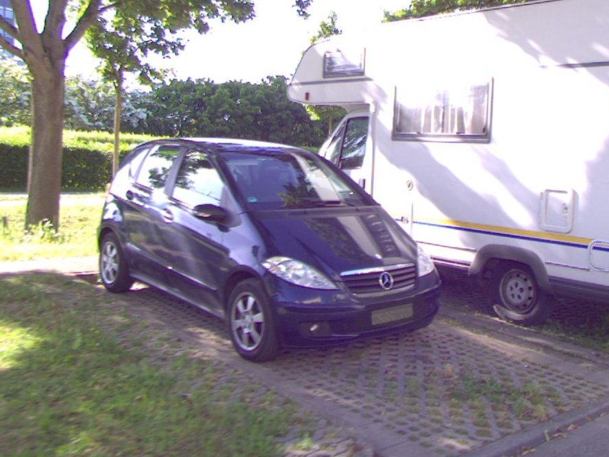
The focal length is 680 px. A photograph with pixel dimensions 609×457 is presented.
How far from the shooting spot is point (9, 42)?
11.0 m

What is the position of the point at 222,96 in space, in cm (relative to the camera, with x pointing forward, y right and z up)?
(4937, -581, 924)

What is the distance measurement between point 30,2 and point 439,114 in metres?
6.90

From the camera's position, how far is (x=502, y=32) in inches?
244

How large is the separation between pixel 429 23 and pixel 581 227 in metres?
2.63

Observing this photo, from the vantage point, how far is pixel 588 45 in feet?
18.2

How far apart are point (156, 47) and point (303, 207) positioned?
15.5 m

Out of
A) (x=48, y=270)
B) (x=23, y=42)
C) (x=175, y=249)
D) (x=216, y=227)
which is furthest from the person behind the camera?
(x=23, y=42)

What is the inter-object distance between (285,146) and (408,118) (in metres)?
1.66

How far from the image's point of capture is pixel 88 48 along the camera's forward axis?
18535mm

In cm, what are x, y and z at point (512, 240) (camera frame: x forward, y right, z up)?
(628, 196, -11)

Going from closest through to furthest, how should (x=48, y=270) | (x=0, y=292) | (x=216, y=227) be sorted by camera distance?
(x=216, y=227) → (x=0, y=292) → (x=48, y=270)

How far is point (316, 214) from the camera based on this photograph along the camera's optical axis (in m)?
5.46

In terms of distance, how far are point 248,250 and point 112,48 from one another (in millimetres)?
14762

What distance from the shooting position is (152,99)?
4747 centimetres

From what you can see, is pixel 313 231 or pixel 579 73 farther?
pixel 579 73

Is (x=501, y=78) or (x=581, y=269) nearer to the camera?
(x=581, y=269)

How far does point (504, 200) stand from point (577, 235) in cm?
81

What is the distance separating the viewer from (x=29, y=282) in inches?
275

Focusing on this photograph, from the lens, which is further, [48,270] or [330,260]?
[48,270]

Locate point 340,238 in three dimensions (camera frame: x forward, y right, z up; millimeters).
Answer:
(5245, 287, -71)

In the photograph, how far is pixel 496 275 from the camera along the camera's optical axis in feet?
21.7

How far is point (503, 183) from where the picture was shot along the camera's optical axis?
636 cm
